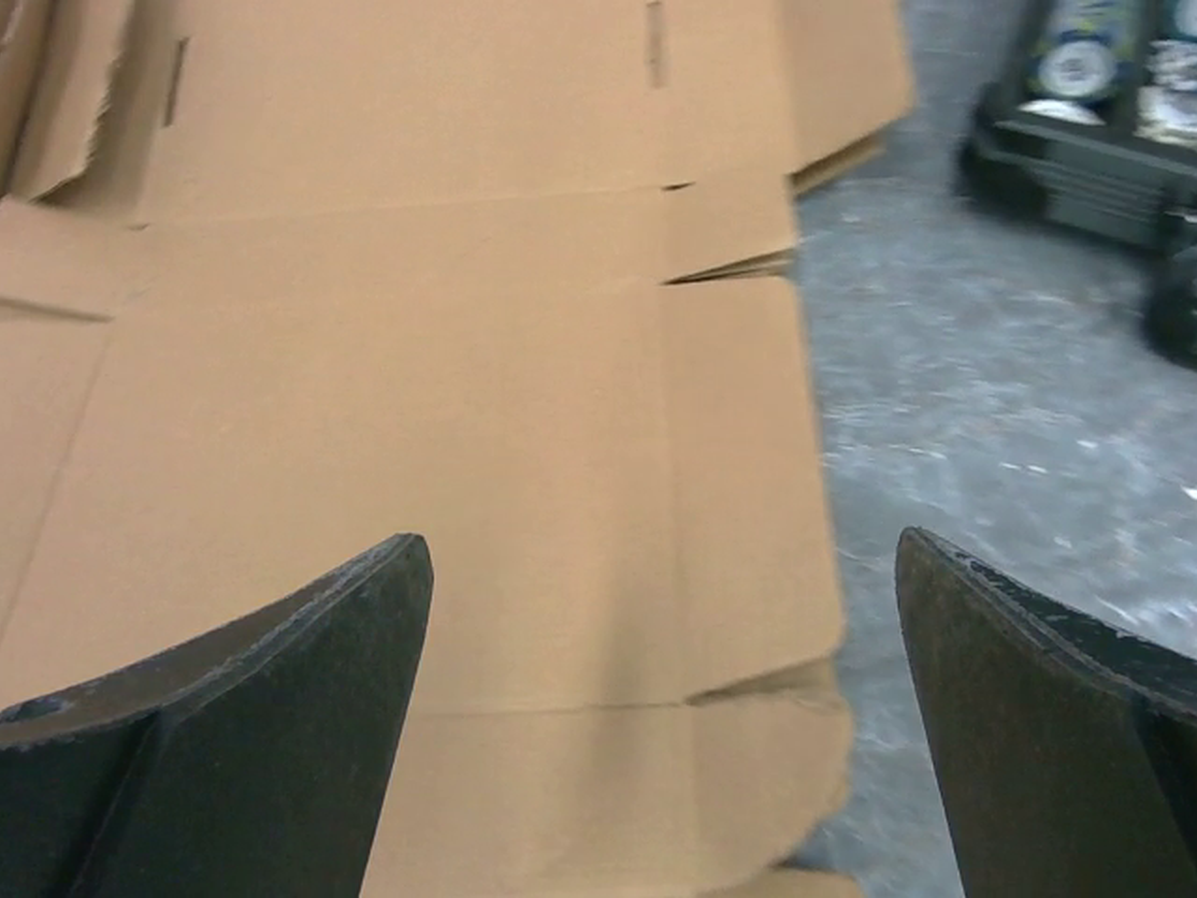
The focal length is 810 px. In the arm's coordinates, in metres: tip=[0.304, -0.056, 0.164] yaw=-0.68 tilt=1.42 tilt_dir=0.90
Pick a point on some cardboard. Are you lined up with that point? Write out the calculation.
Cardboard: pixel (380, 294)
Spot straight below the gripper: (675, 723)
Error right in the picture ≈ -0.131 m
Error up in the picture ≈ 0.187 m
Picture right, in the arm's axes = (cos(yaw), sin(yaw)) = (cos(-0.68), sin(-0.68)) = (0.778, -0.629)
Picture up, in the arm's axes = (-sin(yaw), cos(yaw)) = (0.629, 0.778)
Move = error right × picture right + error up × picture up = -0.131 × (0.778, -0.629) + 0.187 × (0.629, 0.778) = (0.016, 0.228) m
Goal = tip + move = (0.304, -0.056) + (0.016, 0.228) = (0.320, 0.172) m
Length of the move = √(0.016² + 0.228²) = 0.229 m
Lined up (within 0.02 m)? 0.229 ≥ 0.02, so no
